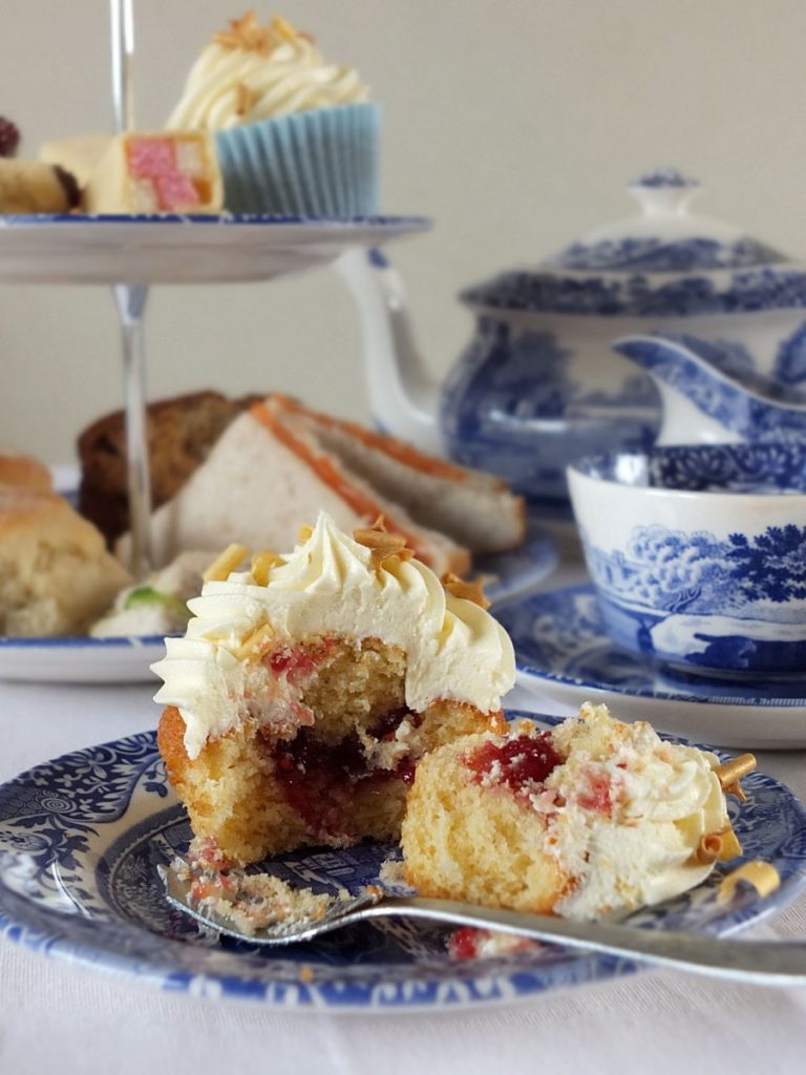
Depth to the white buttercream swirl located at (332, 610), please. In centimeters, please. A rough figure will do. It's 47 cm away.
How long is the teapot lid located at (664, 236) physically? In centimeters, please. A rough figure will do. Around 8 cm, longest side.
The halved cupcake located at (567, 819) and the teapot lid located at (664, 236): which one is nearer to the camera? The nearer one is the halved cupcake.
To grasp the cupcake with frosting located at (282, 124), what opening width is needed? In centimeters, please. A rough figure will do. 7 cm wide.
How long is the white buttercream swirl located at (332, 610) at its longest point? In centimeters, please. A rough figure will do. Estimated 7 cm.
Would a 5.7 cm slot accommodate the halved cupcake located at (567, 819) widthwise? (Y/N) Y.
